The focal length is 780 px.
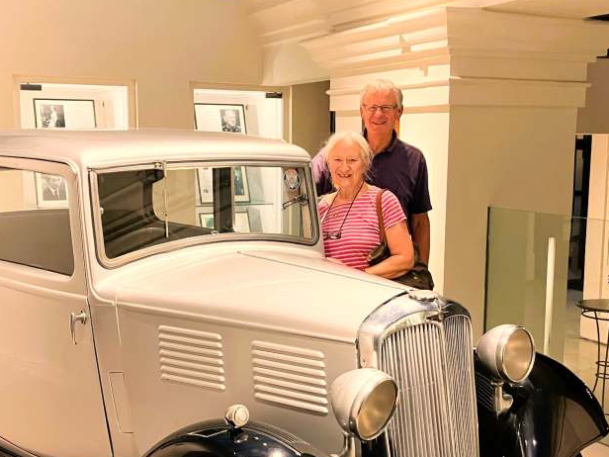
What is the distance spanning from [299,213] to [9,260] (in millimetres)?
1163

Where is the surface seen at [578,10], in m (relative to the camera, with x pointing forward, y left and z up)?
(4.09, -1.42, 1.13)

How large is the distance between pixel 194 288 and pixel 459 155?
90.6 inches

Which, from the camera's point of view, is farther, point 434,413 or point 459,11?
point 459,11

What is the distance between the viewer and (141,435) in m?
2.53

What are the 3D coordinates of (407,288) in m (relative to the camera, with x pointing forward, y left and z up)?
(2.31, -0.31, -0.18)

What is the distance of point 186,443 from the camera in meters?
2.00

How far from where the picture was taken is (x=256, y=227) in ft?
9.90

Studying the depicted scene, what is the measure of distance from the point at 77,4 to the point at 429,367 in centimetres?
465

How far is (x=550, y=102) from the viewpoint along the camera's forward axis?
4582 mm

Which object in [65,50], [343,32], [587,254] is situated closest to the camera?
[587,254]

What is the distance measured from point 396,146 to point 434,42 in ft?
3.13

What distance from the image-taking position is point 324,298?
2.29 metres

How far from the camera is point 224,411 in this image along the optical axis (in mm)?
2320

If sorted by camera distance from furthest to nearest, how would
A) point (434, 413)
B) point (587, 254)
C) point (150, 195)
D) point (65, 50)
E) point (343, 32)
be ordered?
point (65, 50)
point (343, 32)
point (587, 254)
point (150, 195)
point (434, 413)

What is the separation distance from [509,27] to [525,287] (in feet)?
4.59

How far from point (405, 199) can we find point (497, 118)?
1.21m

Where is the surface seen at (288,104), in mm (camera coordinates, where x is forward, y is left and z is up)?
(6775, 142, 1071)

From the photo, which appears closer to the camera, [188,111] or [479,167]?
[479,167]

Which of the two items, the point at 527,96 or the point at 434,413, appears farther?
the point at 527,96

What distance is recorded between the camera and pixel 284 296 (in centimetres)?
234

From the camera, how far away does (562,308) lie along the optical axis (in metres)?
4.08

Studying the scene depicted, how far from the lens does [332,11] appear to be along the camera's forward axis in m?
5.29
